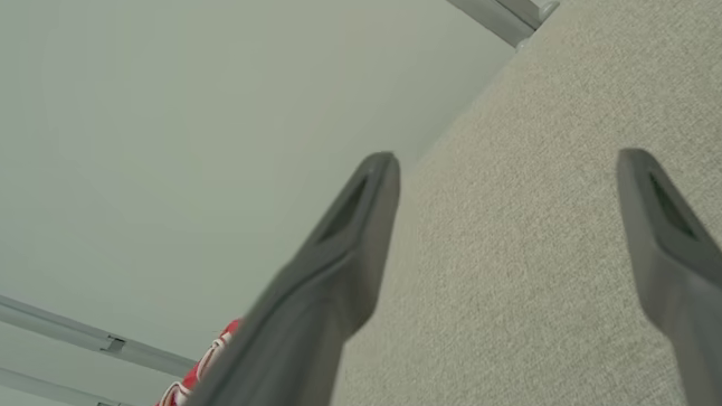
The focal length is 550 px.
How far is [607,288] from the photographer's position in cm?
22.3

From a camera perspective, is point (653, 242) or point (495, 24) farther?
point (495, 24)

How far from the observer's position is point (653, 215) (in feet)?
0.270

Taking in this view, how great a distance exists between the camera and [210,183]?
3.108ft

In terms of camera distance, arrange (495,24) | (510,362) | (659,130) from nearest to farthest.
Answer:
(659,130) → (510,362) → (495,24)

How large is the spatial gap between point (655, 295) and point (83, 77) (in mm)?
893

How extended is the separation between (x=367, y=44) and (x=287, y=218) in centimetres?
35.2

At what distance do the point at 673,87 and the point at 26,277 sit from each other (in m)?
1.163

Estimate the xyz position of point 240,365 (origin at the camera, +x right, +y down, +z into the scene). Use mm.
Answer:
(-14, 19, 74)

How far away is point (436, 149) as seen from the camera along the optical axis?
0.484m

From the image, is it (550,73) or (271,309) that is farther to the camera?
(550,73)

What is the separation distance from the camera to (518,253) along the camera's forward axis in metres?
0.287

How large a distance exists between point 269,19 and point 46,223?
548 millimetres

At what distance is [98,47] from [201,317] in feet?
1.808

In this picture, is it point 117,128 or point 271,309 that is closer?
point 271,309

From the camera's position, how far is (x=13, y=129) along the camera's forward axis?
0.917 meters

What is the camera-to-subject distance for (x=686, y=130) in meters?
0.214

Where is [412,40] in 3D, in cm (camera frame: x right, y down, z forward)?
(6.9, -22.2, 74.5)

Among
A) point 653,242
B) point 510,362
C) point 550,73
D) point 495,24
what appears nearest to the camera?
point 653,242

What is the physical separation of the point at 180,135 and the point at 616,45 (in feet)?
2.385

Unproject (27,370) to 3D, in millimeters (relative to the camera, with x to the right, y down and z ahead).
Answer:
(-566, 283, 1142)

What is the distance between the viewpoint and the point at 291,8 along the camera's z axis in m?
0.737

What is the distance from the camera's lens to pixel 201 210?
0.988 meters
